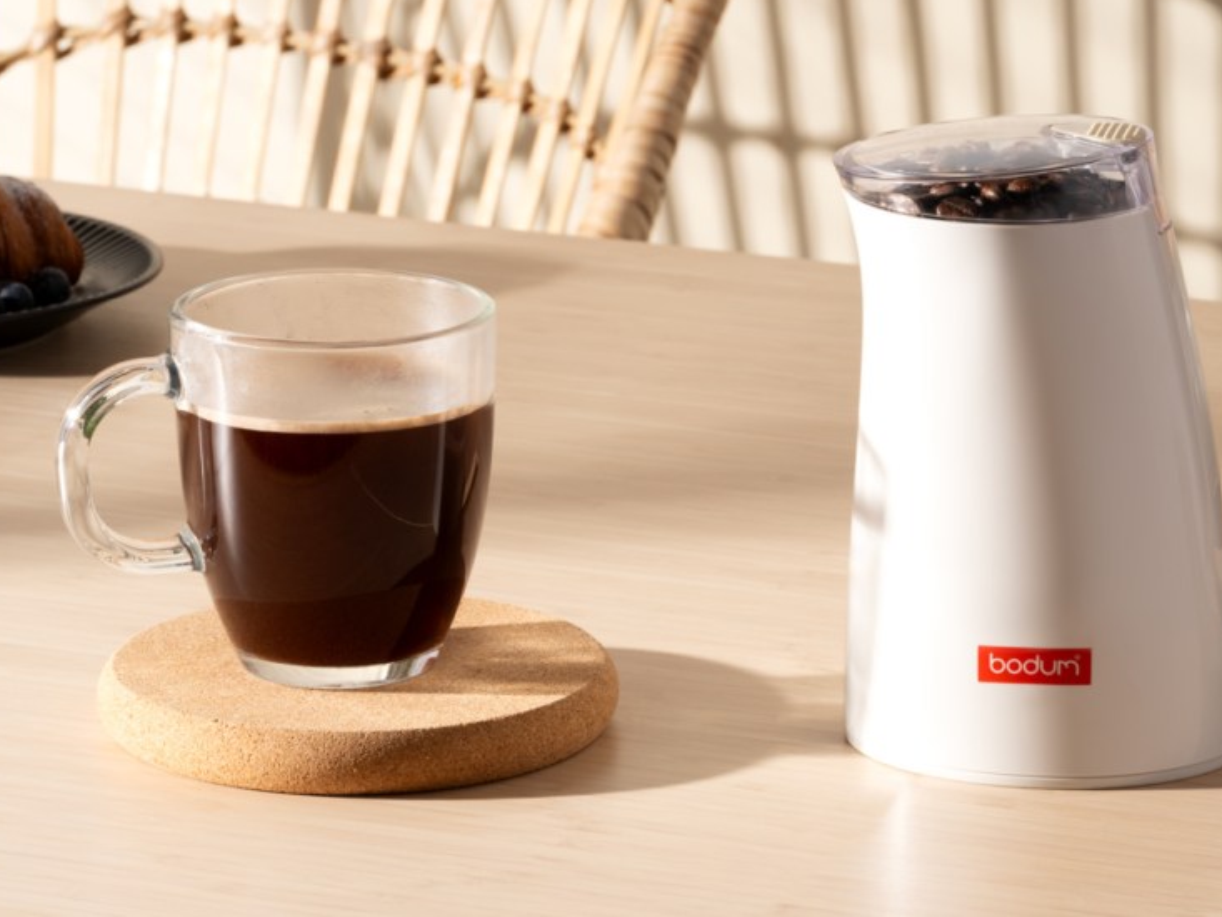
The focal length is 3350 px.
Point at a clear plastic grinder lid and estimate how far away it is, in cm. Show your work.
Pixel: (1006, 169)
Endpoints: (836, 169), (1149, 169)
Span in the image = 1149 − 836 = 313 px
True span ≈ 7.9 cm
Distance from the camera = focal length × true span / span in the image = 3350 × 7.9 / 313 = 84.6 cm
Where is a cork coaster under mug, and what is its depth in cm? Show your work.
Pixel: (364, 734)
Endpoints: (104, 719), (614, 699)
Span in the image = √((614 − 104)² + (719 − 699)²) = 510 px
True span ≈ 13.2 cm
Distance from the camera = focal length × true span / span in the image = 3350 × 13.2 / 510 = 86.7 cm
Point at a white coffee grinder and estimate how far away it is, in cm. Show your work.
Pixel: (1031, 467)
Endpoints: (996, 122), (1066, 782)
Span in the image = √((1066 − 996)² + (782 − 122)²) = 664 px
True span ≈ 16.7 cm
Distance from the camera = focal length × true span / span in the image = 3350 × 16.7 / 664 = 84.3 cm
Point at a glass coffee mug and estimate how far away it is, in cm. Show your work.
Pixel: (315, 466)
Endpoints: (309, 272), (322, 686)
Span in the image = √((322 − 309)² + (686 − 272)²) = 414 px
True span ≈ 10.8 cm
Distance from the camera = focal length × true span / span in the image = 3350 × 10.8 / 414 = 87.4 cm
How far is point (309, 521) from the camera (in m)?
0.863
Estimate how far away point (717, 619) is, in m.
0.980
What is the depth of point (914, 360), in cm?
84.8
